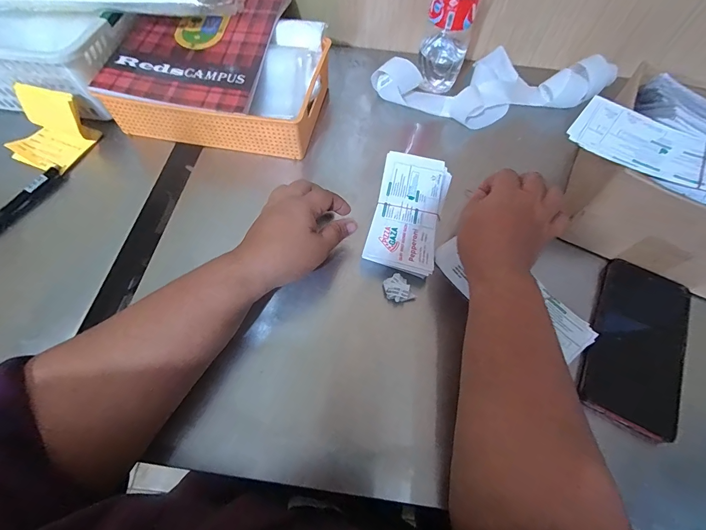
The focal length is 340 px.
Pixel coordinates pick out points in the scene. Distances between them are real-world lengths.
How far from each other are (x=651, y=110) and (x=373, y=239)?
0.293m

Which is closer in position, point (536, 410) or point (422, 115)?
point (536, 410)

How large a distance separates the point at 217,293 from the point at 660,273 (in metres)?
0.434

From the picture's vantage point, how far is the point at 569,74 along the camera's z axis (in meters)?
0.467

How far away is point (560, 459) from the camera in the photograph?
0.226m

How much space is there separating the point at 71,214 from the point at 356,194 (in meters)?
0.349

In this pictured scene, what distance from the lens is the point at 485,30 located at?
1.637 feet

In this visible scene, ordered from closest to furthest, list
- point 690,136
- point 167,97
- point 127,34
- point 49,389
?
point 49,389 → point 690,136 → point 167,97 → point 127,34

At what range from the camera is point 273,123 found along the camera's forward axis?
15.30 inches

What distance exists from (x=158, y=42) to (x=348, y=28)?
0.873ft

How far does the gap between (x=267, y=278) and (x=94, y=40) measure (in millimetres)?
350

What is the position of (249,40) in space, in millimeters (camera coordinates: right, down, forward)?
(-131, -283, 434)

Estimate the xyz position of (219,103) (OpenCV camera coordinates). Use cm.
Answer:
(-15.4, -18.7, 39.6)

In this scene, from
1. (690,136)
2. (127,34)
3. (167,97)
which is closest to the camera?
(690,136)

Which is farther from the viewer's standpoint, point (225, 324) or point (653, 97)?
point (653, 97)

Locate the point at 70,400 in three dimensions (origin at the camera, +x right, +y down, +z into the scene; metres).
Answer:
(-0.188, 0.090, 0.229)

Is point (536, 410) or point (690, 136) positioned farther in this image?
point (690, 136)

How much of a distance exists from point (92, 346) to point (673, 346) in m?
0.519

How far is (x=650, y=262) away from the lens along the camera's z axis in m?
0.352

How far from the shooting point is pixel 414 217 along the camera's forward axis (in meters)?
0.390

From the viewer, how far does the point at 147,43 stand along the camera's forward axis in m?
0.430

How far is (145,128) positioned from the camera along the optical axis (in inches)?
16.80

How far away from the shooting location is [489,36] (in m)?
0.506
